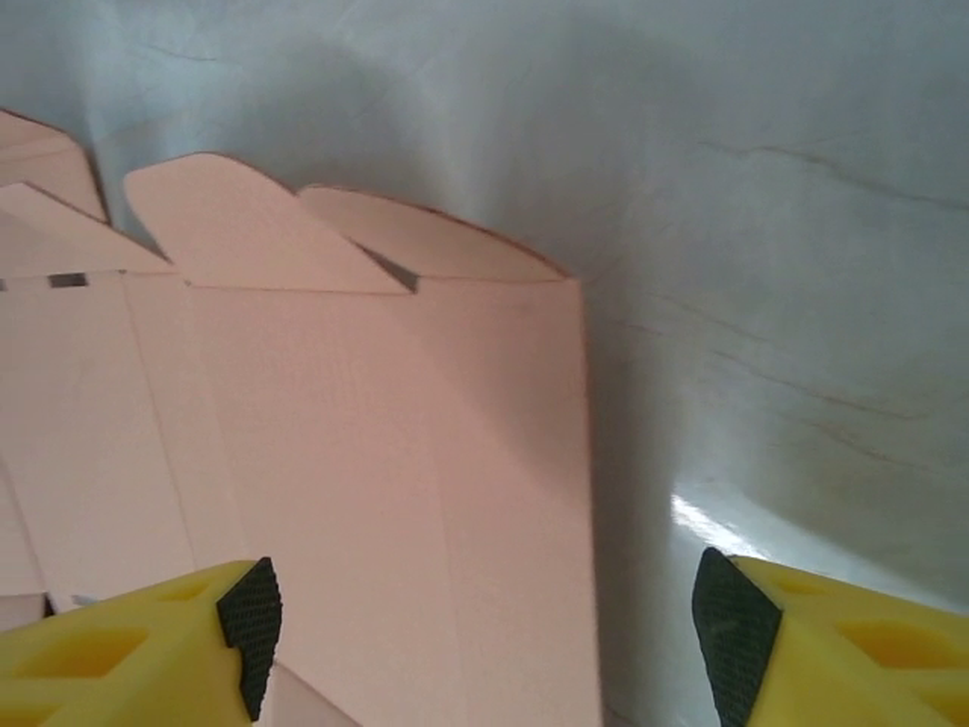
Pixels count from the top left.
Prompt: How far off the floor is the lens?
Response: It's 0.102 m up.

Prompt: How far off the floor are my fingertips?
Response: The drop is 0.038 m.

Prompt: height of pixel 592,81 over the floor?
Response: Its height is 0.000 m.

